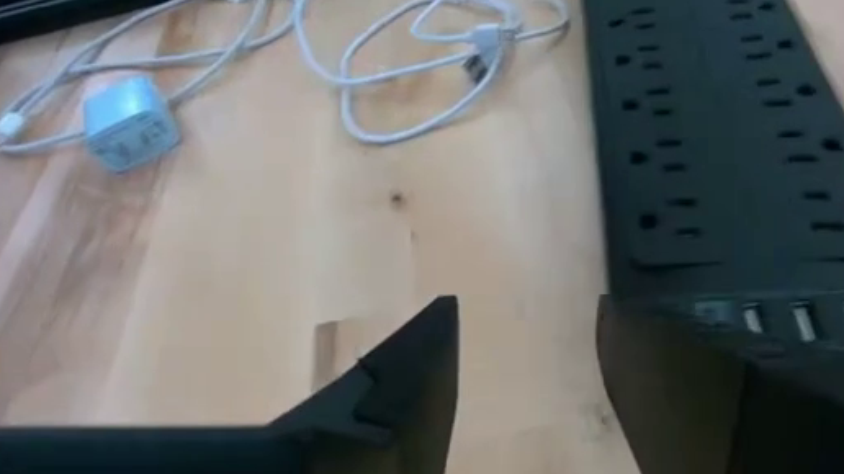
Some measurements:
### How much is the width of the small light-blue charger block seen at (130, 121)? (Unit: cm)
4.6 centimeters

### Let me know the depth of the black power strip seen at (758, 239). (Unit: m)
0.183 meters

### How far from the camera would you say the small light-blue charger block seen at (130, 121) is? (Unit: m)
0.294 meters

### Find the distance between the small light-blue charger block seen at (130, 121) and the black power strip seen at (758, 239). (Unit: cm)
31.6 centimeters

